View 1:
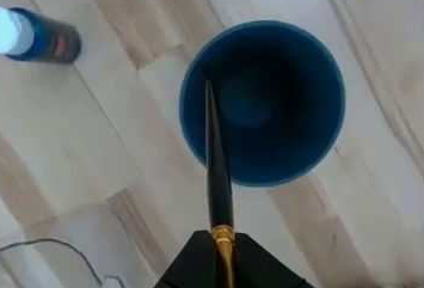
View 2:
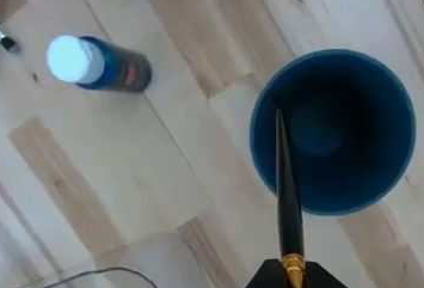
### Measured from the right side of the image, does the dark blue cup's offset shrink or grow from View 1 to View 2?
shrink

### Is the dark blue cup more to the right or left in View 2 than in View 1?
right

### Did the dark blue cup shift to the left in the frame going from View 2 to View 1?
yes

